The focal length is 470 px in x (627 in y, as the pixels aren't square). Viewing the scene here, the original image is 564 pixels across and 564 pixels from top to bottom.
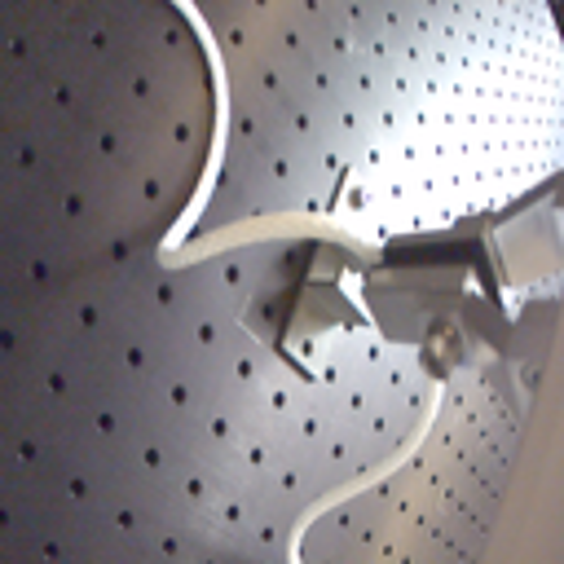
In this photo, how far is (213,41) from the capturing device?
207mm

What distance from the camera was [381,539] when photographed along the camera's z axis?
0.922ft

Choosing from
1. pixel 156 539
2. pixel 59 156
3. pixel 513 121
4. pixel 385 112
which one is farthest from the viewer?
pixel 513 121

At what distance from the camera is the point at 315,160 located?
24.4cm

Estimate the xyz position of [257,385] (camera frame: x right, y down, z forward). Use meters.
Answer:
(-0.014, 0.037, 0.224)

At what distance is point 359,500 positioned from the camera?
268 millimetres

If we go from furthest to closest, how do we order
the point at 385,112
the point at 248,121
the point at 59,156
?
1. the point at 385,112
2. the point at 248,121
3. the point at 59,156

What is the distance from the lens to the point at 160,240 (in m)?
0.195

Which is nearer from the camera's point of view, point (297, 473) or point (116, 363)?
point (116, 363)

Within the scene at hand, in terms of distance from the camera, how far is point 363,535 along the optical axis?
0.278 m

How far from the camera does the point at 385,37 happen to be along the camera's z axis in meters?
0.278

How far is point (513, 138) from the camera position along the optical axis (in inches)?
15.04

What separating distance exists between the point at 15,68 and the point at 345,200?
173 millimetres

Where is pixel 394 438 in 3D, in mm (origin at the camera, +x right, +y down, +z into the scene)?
(69, 73, 285)

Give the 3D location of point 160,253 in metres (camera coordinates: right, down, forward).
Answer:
(-0.049, -0.010, 0.178)

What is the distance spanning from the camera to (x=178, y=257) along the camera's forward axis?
0.173m

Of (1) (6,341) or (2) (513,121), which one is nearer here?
(1) (6,341)

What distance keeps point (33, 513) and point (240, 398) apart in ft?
0.339

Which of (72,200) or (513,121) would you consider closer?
(72,200)

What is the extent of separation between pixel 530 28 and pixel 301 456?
16.21 inches

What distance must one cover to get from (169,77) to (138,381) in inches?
4.00

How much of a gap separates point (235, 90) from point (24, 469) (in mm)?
159

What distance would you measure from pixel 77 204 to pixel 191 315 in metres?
0.063
